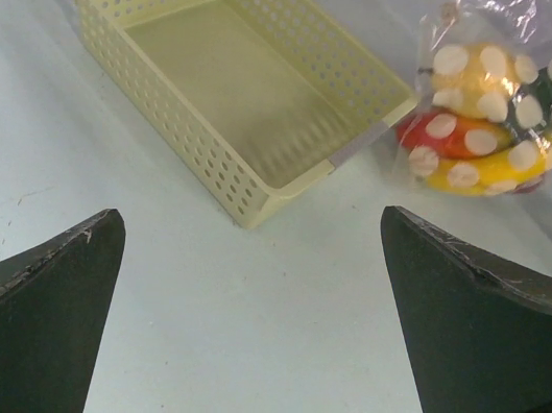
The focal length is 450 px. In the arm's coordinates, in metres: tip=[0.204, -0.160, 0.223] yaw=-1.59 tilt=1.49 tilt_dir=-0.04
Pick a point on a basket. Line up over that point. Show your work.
Basket: pixel (266, 95)
Spot straight below the gripper: (173, 360)
Gap right in the picture: about 0.073 m
Gap up in the picture: about 0.276 m
Picture right, in the arm's axes = (cos(yaw), sin(yaw)) = (cos(-1.59), sin(-1.59)) = (-0.019, -1.000)
Picture up, in the arm's axes = (-sin(yaw), cos(yaw)) = (1.000, -0.019)
Move = gap right * picture right + gap up * picture up = 0.073 * (-0.019, -1.000) + 0.276 * (1.000, -0.019) = (0.275, -0.078) m
Goal = tip + move = (0.204, -0.160) + (0.275, -0.078) = (0.479, -0.238) m
Distance to move = sqrt(0.275^2 + (-0.078)^2) = 0.286 m
Lined up before moving (within 0.02 m)? 0.286 >= 0.02, so no
